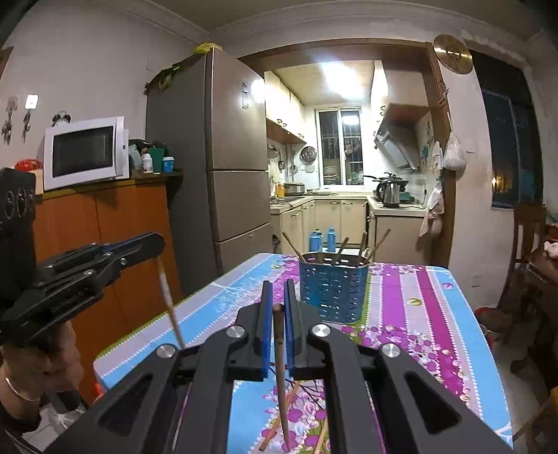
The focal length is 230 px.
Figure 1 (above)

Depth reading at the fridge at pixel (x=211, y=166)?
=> The fridge at pixel (x=211, y=166) sits about 100 cm away.
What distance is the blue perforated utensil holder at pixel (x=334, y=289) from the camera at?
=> Depth: 44 cm.
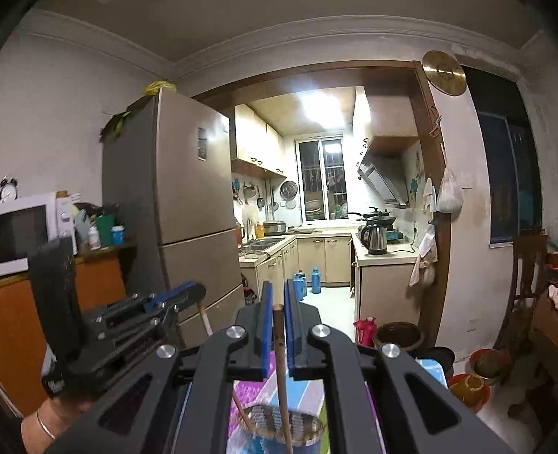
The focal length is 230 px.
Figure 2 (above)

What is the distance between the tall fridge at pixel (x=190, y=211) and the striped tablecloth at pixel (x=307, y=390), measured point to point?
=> Close to 86 cm.
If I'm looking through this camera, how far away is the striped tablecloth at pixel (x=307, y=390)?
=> 48 cm or so.
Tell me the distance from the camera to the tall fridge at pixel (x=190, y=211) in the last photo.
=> It's about 97 cm away.
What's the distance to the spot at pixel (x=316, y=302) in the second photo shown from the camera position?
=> Around 266 cm.
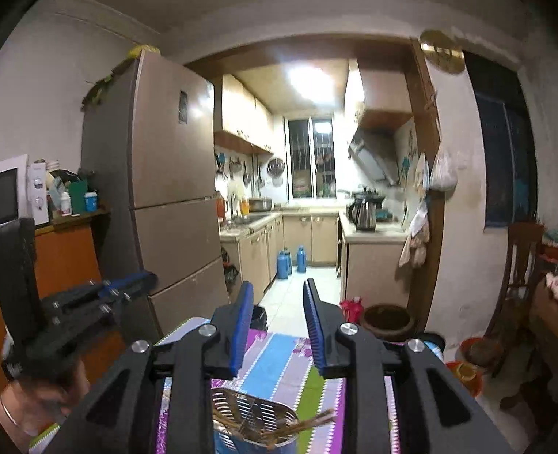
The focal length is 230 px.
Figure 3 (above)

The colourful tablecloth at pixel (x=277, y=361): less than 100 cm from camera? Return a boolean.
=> true
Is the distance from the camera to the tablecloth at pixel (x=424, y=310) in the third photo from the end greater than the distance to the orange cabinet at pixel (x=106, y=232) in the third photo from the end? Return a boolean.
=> false
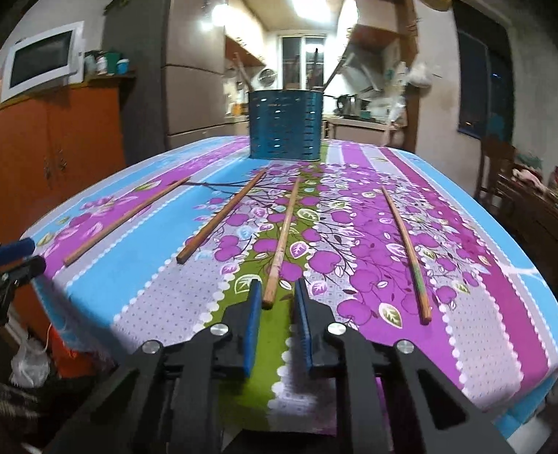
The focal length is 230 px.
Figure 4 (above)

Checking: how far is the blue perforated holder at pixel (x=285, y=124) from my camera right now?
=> Looks like 39 cm.
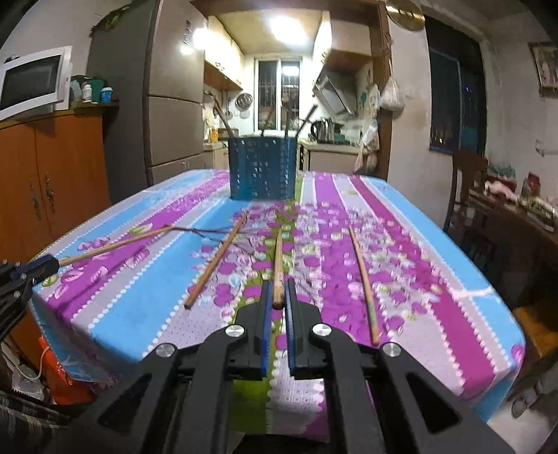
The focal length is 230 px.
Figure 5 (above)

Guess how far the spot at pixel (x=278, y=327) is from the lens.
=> 18 cm.
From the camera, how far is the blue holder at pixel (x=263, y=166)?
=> The blue holder at pixel (x=263, y=166) sits about 45 cm away.
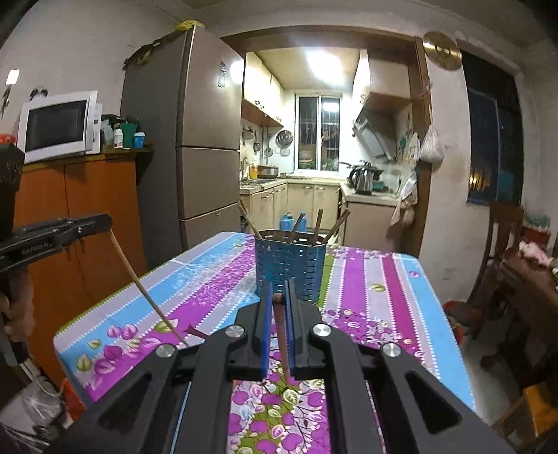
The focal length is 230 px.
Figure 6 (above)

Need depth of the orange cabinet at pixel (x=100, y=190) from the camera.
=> It's roughly 74 cm from the lens.
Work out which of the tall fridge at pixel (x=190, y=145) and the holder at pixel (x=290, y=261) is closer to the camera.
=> The holder is closer to the camera.
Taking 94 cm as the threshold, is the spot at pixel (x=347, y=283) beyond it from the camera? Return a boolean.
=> false
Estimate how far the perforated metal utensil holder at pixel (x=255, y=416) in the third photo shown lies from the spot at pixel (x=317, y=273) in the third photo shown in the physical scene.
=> Close to 269 cm.
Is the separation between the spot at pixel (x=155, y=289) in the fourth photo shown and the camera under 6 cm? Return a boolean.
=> false
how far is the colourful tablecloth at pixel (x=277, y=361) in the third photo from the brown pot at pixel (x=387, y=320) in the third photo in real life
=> roughly 125 cm
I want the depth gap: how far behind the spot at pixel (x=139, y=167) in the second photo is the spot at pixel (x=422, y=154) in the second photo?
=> It's 54 cm farther away.
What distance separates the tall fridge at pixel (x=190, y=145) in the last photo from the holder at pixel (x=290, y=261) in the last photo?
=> I'd say 83 cm.
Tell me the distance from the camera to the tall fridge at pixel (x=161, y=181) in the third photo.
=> Roughly 83 cm from the viewpoint.
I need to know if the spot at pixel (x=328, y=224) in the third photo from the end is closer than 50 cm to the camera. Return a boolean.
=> true
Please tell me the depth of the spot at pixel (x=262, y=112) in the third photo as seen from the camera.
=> Depth: 278 cm.
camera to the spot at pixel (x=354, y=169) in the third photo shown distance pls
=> Looks like 316 cm.
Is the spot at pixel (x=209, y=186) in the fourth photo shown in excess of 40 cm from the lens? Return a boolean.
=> false
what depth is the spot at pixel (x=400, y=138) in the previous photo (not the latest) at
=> I'd say 137 cm.
